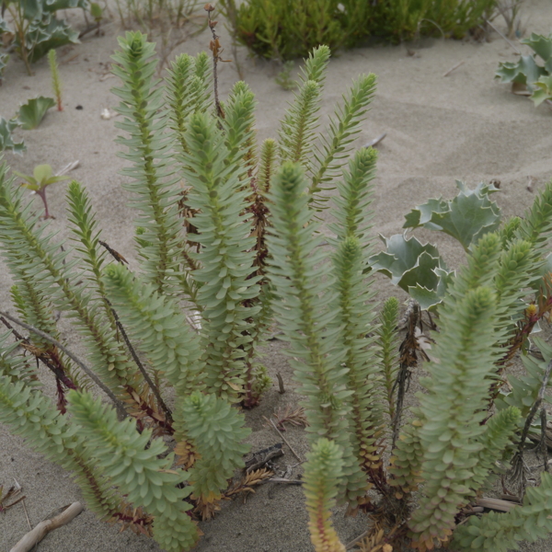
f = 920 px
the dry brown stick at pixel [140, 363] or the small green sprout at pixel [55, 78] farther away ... The small green sprout.
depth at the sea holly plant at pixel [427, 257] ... 854 mm.
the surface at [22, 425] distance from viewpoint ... 619 mm.
